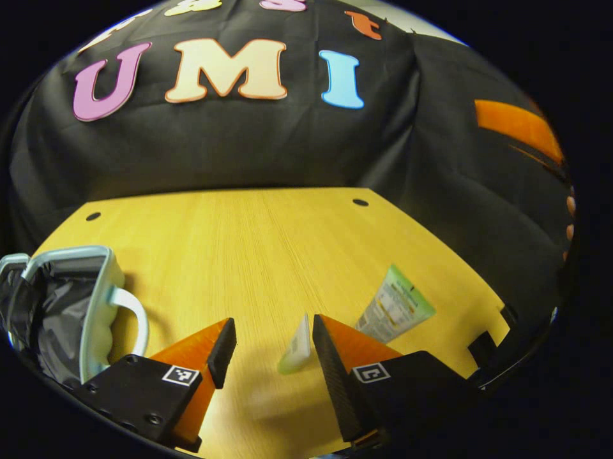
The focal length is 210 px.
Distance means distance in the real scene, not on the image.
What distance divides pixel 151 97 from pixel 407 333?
0.827 metres

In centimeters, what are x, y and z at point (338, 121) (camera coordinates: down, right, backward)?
(-39.6, 11.7, -57.5)

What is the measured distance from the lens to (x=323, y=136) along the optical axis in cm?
59.8

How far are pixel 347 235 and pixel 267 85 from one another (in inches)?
20.29

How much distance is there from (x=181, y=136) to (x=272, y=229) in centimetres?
40.5

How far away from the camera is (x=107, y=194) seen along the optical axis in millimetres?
425

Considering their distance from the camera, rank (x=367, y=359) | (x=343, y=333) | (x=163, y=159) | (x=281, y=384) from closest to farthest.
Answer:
(x=367, y=359) → (x=343, y=333) → (x=281, y=384) → (x=163, y=159)

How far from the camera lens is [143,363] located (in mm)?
50

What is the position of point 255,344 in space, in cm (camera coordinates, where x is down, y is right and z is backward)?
(15.6, -5.5, -20.1)

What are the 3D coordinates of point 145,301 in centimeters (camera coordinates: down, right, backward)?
(11.9, -22.6, -20.7)

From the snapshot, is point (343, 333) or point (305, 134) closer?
point (343, 333)

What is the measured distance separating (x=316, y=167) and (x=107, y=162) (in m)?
0.701

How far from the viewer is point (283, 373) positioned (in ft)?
0.568

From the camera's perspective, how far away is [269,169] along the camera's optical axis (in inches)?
24.09

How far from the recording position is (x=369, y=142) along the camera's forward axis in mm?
670

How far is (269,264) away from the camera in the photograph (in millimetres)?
336

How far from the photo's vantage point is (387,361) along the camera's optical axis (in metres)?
0.071

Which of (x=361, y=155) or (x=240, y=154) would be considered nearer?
(x=240, y=154)

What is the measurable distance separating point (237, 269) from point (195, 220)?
0.670ft

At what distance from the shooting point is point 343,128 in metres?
0.601

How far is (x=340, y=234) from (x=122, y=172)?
0.674m

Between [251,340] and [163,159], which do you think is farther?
[163,159]

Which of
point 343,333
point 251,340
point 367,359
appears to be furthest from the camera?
point 251,340
